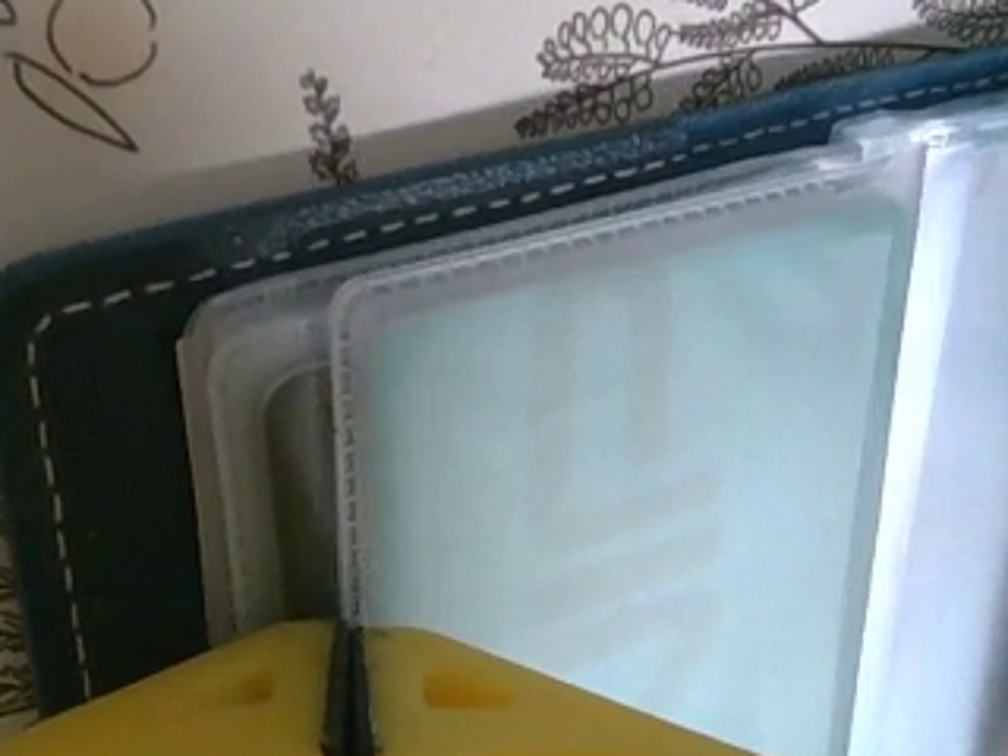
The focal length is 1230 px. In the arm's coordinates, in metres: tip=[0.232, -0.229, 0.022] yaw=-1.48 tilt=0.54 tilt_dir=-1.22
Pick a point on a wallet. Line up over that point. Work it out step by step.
Wallet: at (738, 417)
Going straight down, the gripper lands at: (293, 618)
Gap right in the picture: about 0.037 m
Gap up in the picture: about 0.014 m
Picture right, in the arm's axes = (cos(yaw), sin(yaw)) = (cos(-1.48), sin(-1.48)) = (0.091, -0.996)
Picture up, in the arm's axes = (-sin(yaw), cos(yaw)) = (0.996, 0.091)
Move = gap right * picture right + gap up * picture up = 0.037 * (0.091, -0.996) + 0.014 * (0.996, 0.091) = (0.017, -0.036) m
New position = tip + move = (0.232, -0.229) + (0.017, -0.036) = (0.249, -0.265) m
Distance to move = sqrt(0.017^2 + (-0.036)^2) = 0.040 m
Already lined up (within 0.02 m)? 0.040 >= 0.02, so no
